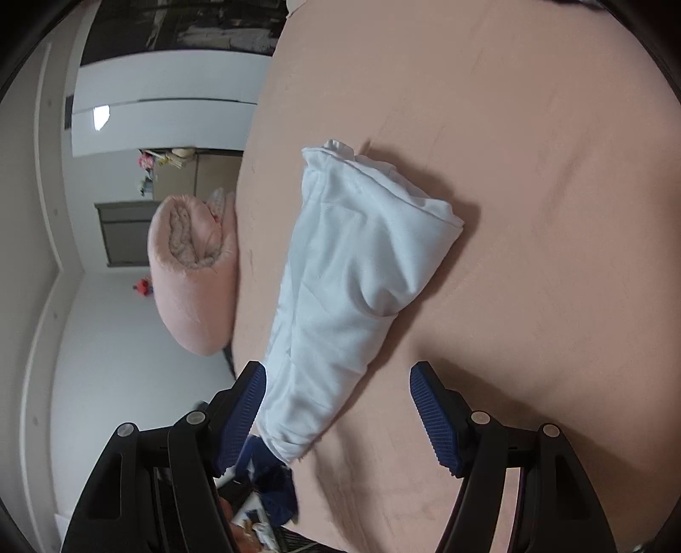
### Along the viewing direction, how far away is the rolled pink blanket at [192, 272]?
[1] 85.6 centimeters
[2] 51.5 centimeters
1

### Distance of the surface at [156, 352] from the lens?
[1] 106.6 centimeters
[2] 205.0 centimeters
2

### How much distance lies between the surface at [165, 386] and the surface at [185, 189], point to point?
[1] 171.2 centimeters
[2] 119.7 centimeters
1

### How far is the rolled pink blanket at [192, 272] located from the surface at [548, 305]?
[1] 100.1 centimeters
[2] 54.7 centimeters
1

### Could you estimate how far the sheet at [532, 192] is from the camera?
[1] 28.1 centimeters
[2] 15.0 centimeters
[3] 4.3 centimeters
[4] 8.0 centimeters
4

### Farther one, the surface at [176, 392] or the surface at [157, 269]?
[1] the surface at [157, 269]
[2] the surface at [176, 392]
2

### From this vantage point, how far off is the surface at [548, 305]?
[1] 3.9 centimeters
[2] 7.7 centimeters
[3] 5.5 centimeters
2

